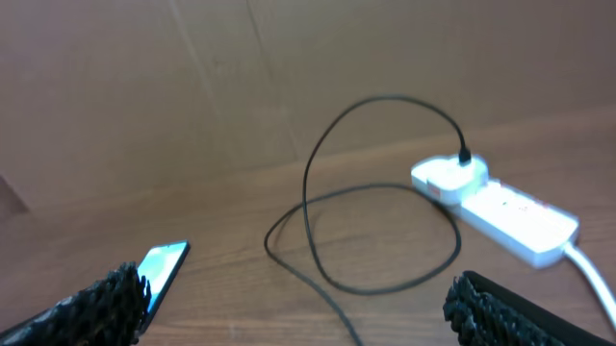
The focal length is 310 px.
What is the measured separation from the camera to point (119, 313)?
0.08m

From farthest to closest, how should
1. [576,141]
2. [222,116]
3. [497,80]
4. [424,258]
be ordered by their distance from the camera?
1. [222,116]
2. [497,80]
3. [576,141]
4. [424,258]

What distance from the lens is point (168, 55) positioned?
0.61 meters

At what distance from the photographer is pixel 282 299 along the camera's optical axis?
1.194 feet

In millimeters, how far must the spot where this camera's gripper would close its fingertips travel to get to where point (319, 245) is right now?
339

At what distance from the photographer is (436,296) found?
0.31 metres

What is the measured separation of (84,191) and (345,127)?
28.07 inches

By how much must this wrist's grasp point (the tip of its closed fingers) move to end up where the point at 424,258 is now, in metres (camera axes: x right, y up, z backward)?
(0.137, -0.064, -0.262)

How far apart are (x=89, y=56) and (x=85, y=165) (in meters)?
0.29

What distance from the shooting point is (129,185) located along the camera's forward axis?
2.597 feet

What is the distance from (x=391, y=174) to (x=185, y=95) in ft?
1.45

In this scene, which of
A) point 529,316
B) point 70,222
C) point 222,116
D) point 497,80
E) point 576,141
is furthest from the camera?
point 70,222

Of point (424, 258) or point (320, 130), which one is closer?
point (424, 258)

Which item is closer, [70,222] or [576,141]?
[576,141]

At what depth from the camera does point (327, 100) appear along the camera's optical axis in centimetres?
60.6

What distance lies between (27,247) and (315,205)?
66.8 centimetres

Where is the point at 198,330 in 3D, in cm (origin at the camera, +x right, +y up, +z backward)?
(-12.3, -18.4, -36.0)

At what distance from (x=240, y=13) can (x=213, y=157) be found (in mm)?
308

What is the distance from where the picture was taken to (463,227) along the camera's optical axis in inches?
14.93

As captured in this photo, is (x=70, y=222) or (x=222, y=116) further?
(x=70, y=222)

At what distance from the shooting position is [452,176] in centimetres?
37.9

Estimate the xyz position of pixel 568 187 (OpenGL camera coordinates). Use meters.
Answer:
(0.328, -0.020, -0.385)

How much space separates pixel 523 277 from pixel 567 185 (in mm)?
168

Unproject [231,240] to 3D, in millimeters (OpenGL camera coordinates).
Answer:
(-116, -109, -492)

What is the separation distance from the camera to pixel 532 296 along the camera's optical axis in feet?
0.93

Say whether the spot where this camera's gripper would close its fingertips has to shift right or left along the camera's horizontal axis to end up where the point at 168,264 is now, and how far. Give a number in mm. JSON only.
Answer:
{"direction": "left", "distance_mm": 205}

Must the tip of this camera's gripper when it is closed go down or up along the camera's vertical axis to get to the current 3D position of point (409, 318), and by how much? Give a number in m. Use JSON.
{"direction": "down", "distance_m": 0.107}
